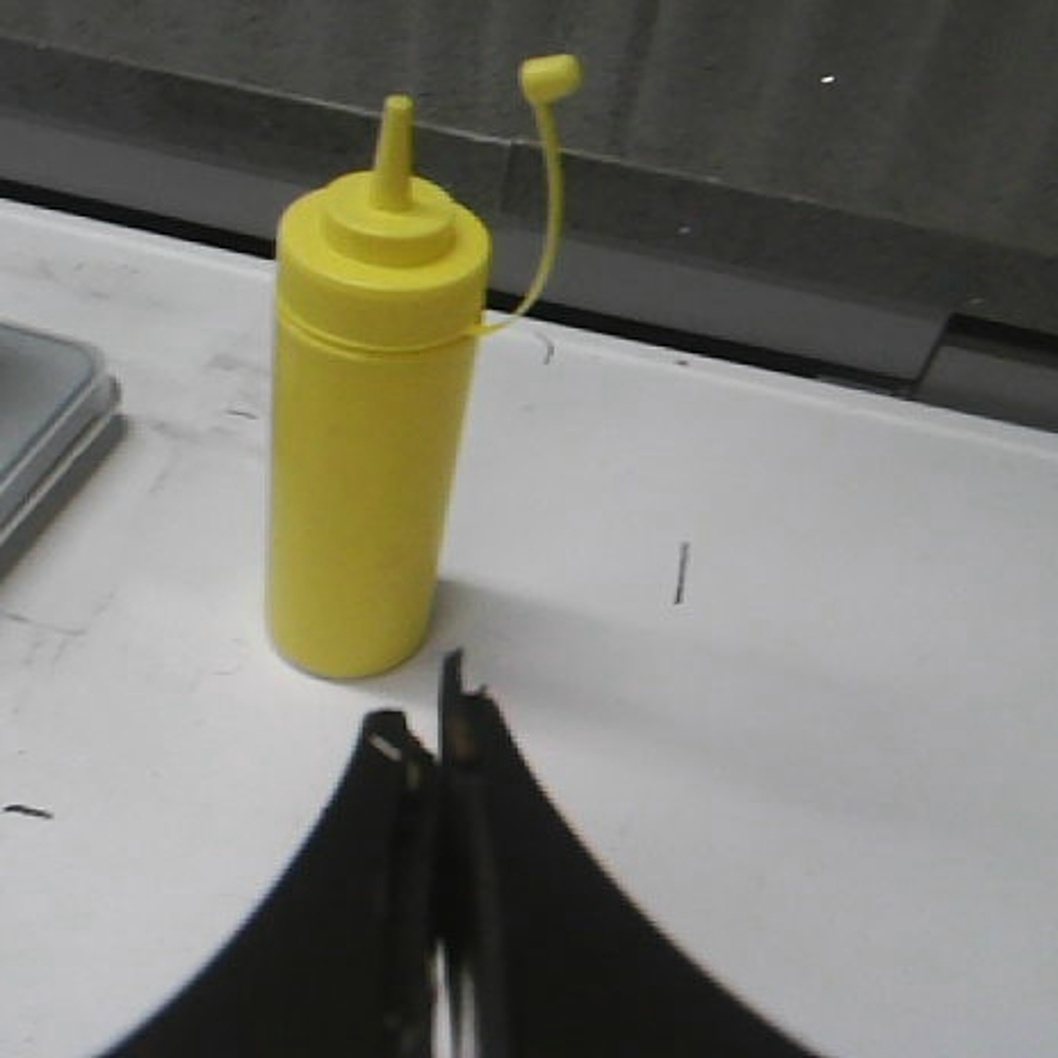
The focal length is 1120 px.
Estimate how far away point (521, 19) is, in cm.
66.8
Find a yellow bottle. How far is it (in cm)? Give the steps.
Pixel: (381, 254)
Opposite edges: (275, 382), (467, 390)
Size in the image = sqrt((467 - 275)^2 + (390 - 382)^2) = 192 px
Physical size ≈ 5.7 cm
Depth = focal length * physical size / size in the image = 1120 * 5.7 / 192 = 33.2 cm
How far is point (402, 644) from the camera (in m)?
0.404
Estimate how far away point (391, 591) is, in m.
0.381
